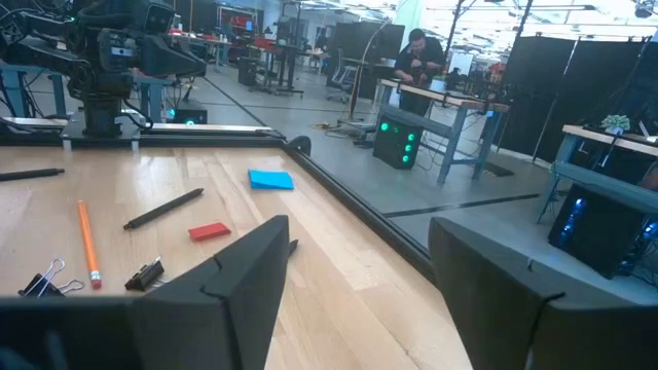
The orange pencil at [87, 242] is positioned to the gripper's left.
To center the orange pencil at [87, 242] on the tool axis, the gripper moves 0.275 m left and 0.132 m down.
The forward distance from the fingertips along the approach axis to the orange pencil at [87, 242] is 0.223 m.
